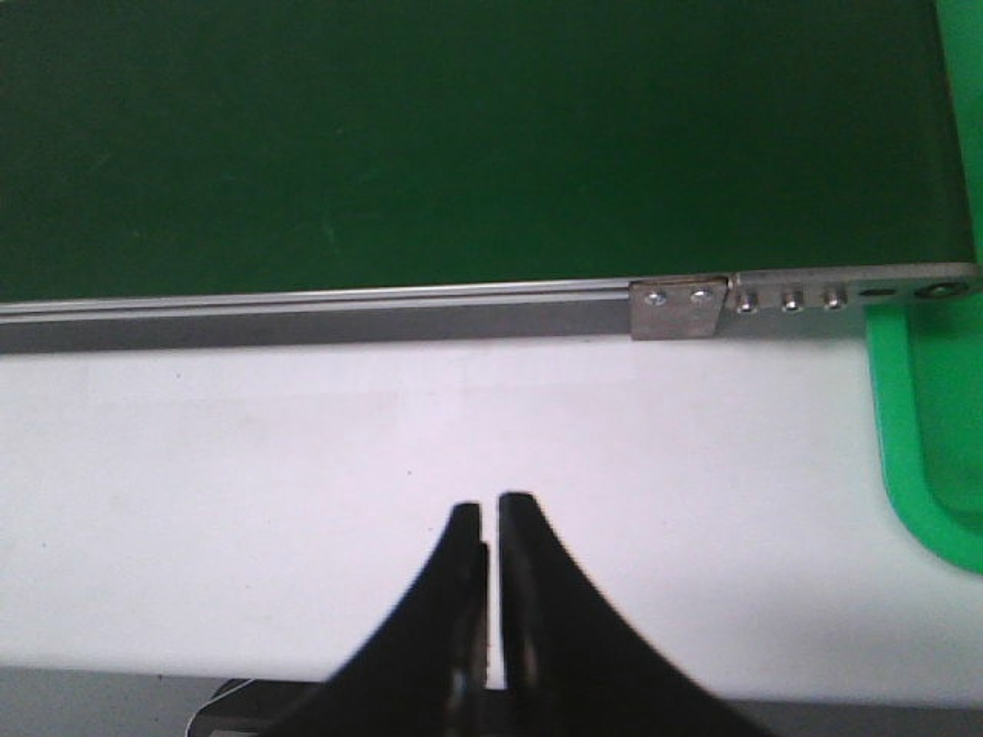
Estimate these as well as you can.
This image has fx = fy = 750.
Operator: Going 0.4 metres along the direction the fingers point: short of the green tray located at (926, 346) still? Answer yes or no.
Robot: No
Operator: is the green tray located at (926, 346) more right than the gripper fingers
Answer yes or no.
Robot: Yes
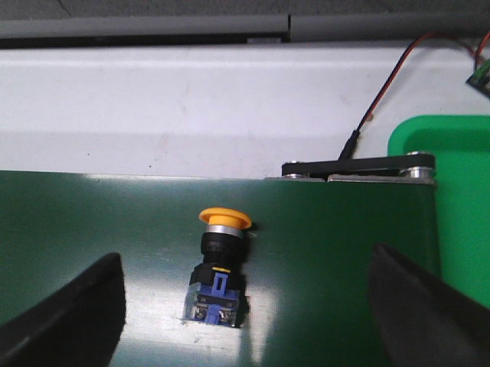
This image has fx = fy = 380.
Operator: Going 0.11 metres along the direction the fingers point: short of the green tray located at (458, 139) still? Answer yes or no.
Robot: Yes
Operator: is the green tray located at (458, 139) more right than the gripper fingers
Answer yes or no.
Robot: Yes
